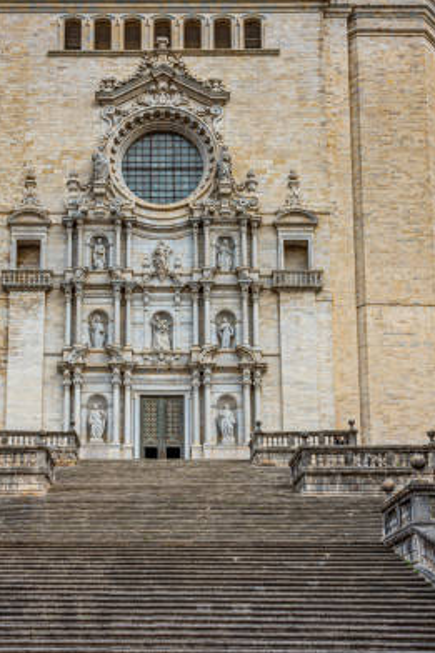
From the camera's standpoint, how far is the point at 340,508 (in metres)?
21.3

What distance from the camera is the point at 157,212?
1364 inches

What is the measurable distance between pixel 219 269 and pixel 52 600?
18918 mm

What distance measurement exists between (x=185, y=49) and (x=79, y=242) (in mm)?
6297

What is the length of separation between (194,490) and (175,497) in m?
1.00

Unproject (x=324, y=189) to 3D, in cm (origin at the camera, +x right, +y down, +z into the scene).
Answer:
(279, -360, 3467)

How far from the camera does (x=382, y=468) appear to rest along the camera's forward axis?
23.5 metres

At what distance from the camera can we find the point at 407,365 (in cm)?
3349

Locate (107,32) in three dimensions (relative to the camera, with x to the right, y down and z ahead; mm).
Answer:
(-3039, -8122, 36343)

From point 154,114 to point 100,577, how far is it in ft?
67.3

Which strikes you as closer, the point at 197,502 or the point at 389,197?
the point at 197,502

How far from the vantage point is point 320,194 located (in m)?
34.6

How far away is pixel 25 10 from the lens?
36009 mm

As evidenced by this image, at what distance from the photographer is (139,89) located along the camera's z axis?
35.3 meters

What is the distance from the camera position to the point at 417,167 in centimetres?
3501

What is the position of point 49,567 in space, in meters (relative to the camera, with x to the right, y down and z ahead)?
(-2.15, 3.07, 17.12)

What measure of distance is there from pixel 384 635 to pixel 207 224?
67.3 feet

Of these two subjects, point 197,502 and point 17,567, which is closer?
point 17,567

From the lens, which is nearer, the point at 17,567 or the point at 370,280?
the point at 17,567

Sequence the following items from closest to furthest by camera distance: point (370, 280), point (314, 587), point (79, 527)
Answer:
point (314, 587), point (79, 527), point (370, 280)

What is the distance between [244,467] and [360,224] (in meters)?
10.3

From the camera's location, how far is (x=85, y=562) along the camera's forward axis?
17.4 m

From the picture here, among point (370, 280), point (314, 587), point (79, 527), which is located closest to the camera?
point (314, 587)
